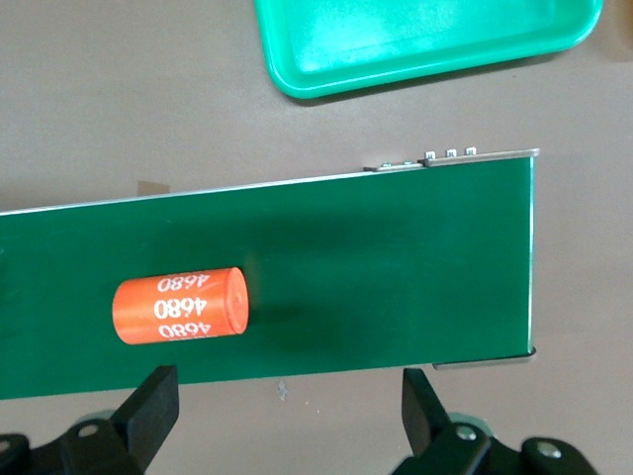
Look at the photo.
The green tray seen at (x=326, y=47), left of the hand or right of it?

The green tray seen at (x=326, y=47) lies to the gripper's right.

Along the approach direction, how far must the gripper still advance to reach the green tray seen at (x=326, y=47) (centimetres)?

Along the gripper's pointing direction, the green tray seen at (x=326, y=47) lies ahead of the fingertips by 17.2 cm.

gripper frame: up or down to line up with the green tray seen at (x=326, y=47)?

In the gripper frame, the vertical direction toward the green tray seen at (x=326, y=47) is up.

